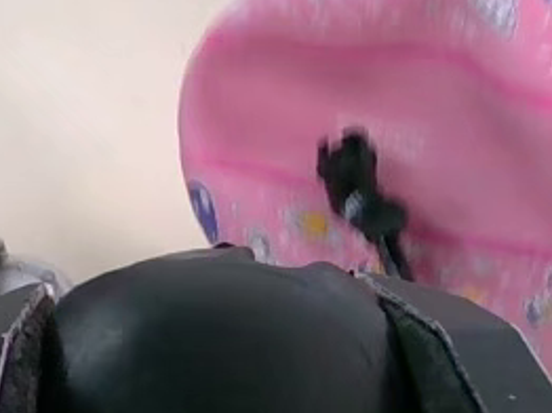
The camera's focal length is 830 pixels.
For this image, determine the depth of the spot at pixel (201, 371).
1) 72 mm
2) 50 mm
3) 103 mm
4) 148 mm
1) 72 mm
For this image, determine the depth of the spot at pixel (222, 367).
1) 46 mm
2) 73 mm
2) 73 mm
For this image, determine the depth of the spot at pixel (407, 355).
1) 82 mm
2) 41 mm
1) 82 mm
For this image, determine the depth of the spot at pixel (199, 346).
1) 74 mm
2) 50 mm
1) 74 mm
